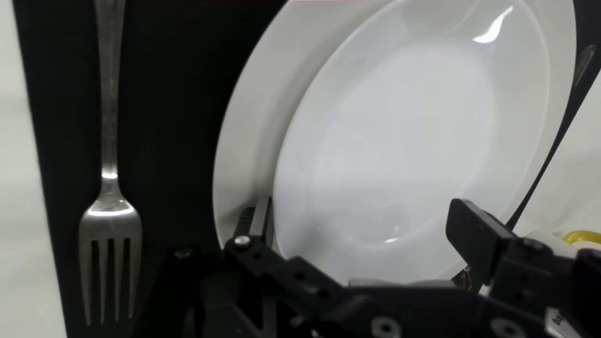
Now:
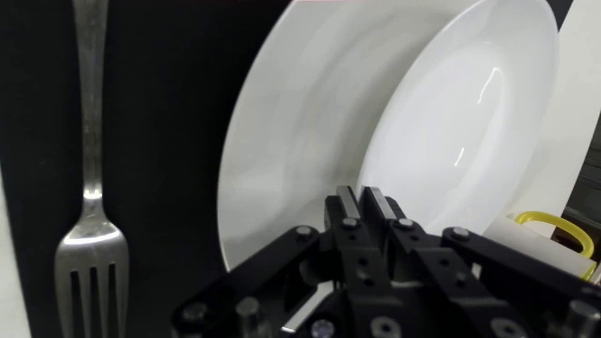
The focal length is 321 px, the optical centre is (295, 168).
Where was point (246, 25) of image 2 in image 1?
[253, 25]
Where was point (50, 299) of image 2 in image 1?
[74, 262]
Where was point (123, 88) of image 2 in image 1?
[138, 82]
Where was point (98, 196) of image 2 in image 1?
[114, 176]
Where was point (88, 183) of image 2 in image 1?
[105, 164]
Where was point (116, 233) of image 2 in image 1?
[131, 209]
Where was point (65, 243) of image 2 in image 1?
[87, 215]
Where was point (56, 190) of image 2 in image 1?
[80, 169]
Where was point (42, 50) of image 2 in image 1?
[69, 47]
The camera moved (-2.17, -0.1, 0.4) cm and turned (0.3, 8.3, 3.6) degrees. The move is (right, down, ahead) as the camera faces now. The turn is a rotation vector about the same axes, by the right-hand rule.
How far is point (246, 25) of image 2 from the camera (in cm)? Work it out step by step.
Match in image 1: (253, 25)
Lens distortion: small
With the camera's turn undone = (253, 25) rotated by (-0.3, -8.3, -3.6) degrees = (195, 27)
Disparity in x = 195 - 246 = -51 px
Pixels from centre = 195 - 295 = -100 px
Depth = (focal length * move right - pixels from centre * move ahead) / disparity = (321 * (-2.17) - (-100) * 0.4) / (-51) = (-696.57 - (-40)) / (-51) = -656.57 / (-51) = 12.9 cm
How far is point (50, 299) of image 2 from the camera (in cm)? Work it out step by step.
Match in image 1: (74, 262)
Lens distortion: small
With the camera's turn undone = (74, 262) rotated by (-0.3, -8.3, -3.6) degrees = (4, 292)
Disparity in x = 4 - 50 = -46 px
Pixels from centre = 4 - 295 = -291 px
Depth = (focal length * move right - pixels from centre * move ahead) / disparity = (321 * (-2.17) - (-291) * 0.4) / (-46) = (-696.57 - (-116.4)) / (-46) = -580.17 / (-46) = 12.6 cm
